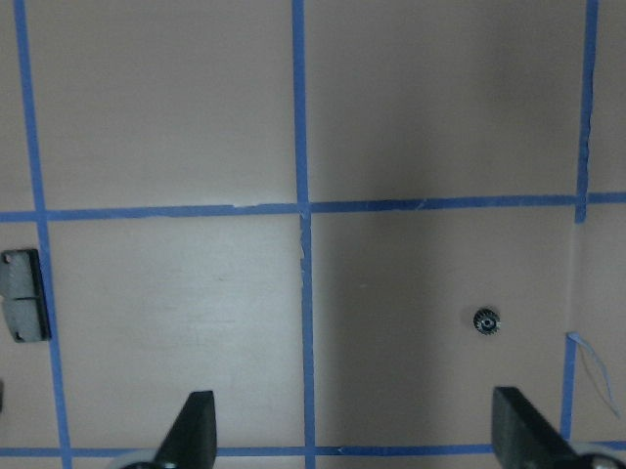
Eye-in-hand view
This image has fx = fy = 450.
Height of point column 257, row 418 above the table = 0 mm
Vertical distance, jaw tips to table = 255 mm
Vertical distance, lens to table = 405 mm
